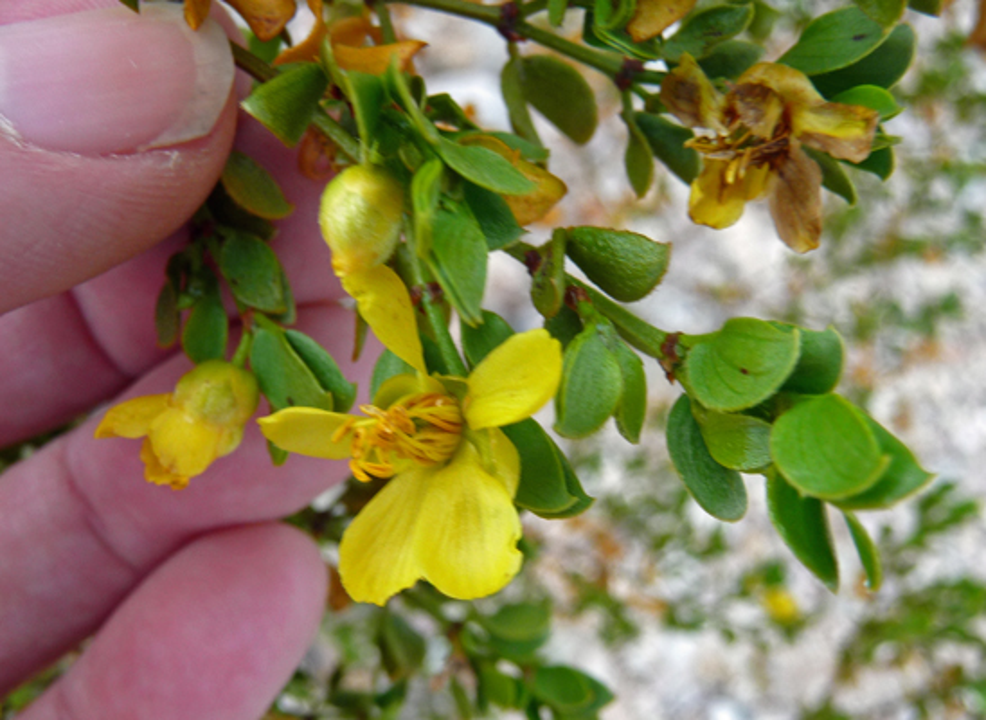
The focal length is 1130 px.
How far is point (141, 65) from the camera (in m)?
0.111
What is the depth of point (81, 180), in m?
0.115
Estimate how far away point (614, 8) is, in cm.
9.6
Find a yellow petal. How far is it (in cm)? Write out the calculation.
Position in the image: (468, 530)
Edge pixels: (461, 445), (472, 598)
Span in the image = sqrt((472 - 461)^2 + (598 - 445)^2) = 153 px
Actual span: about 1.2 cm
Distance from the camera = focal length * actual span / span in the image = 1130 * 1.2 / 153 = 8.9 cm
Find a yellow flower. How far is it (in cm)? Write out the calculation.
Position in the image: (432, 470)
Edge pixels: (349, 593), (533, 330)
Span in the image = sqrt((533 - 349)^2 + (593 - 330)^2) = 321 px
Actual span: about 2.5 cm
Distance from the camera = focal length * actual span / span in the image = 1130 * 2.5 / 321 = 8.8 cm
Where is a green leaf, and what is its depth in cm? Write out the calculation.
Position in the image: (702, 467)
Edge pixels: (672, 407), (735, 521)
Span in the image = sqrt((735 - 672)^2 + (521 - 407)^2) = 130 px
Actual span: about 1.0 cm
Distance from the camera = focal length * actual span / span in the image = 1130 * 1.0 / 130 = 8.7 cm
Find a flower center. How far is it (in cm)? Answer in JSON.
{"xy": [402, 434], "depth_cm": 8.8}
